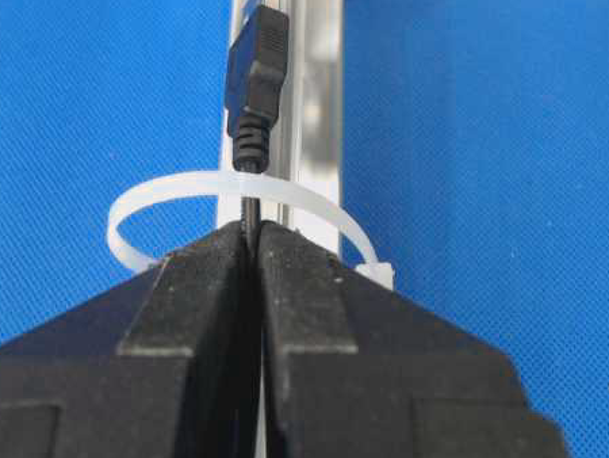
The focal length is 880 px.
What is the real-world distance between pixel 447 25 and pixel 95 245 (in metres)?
0.122

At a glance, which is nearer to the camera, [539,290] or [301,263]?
[301,263]

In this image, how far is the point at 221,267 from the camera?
0.123 meters

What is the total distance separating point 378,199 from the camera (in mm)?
235

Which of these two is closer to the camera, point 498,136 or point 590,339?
point 590,339

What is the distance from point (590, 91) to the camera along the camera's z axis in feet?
0.841

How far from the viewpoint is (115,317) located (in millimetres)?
102

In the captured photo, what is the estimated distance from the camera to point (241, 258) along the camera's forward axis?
0.453ft

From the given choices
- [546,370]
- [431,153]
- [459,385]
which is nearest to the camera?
[459,385]

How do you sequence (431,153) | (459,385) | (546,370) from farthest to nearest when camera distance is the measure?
(431,153)
(546,370)
(459,385)

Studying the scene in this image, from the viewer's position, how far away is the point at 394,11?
0.263m

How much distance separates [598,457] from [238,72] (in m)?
0.127

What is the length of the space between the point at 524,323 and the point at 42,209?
0.414 feet

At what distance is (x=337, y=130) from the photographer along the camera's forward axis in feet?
0.701

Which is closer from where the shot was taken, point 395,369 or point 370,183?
point 395,369

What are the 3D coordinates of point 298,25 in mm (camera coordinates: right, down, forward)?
(-2, -52, 225)

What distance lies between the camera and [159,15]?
25.6 cm

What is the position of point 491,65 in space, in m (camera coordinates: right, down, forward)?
(0.054, -0.047, 0.257)

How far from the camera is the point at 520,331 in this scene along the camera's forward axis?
222mm

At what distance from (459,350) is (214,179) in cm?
6.2

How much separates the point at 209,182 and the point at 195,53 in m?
0.117

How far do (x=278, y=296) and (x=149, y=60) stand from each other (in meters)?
0.156

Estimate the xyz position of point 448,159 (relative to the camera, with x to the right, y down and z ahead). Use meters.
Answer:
(0.039, -0.019, 0.242)
